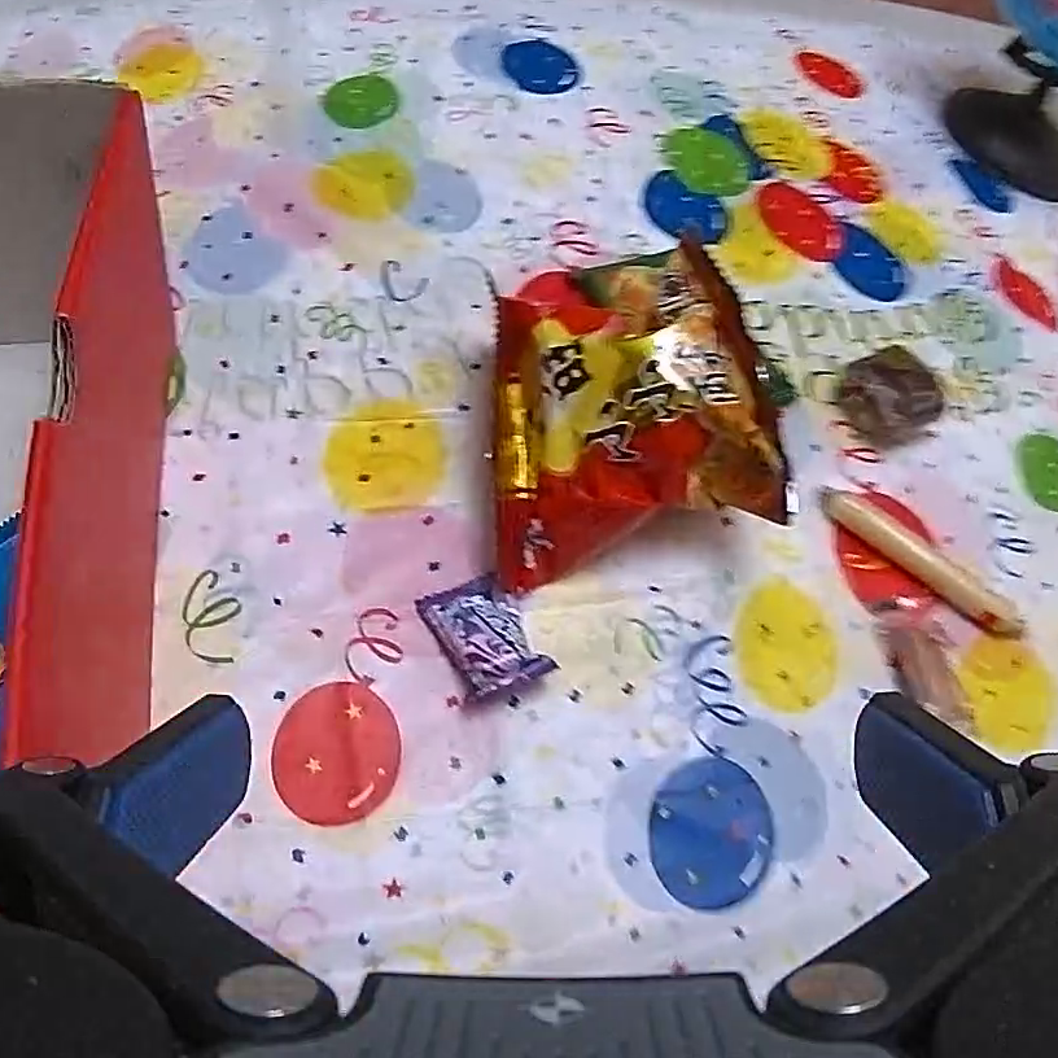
Q1. If this picture were rotated 90 degrees clockwise, which of the small purple candy at pixel (484,634) or the dark brown wrapped sweet would be further left?
A1. the small purple candy

Q2. In a top-to-bottom list of what's in the photo, would the small purple candy at pixel (484,634) be placed after the dark brown wrapped sweet?
A2. yes

Q3. For a viewer looking at a mirror reflection of this photo, which item sits on the right-hand side, the small purple candy at pixel (484,634) or the dark brown wrapped sweet?
A3. the small purple candy

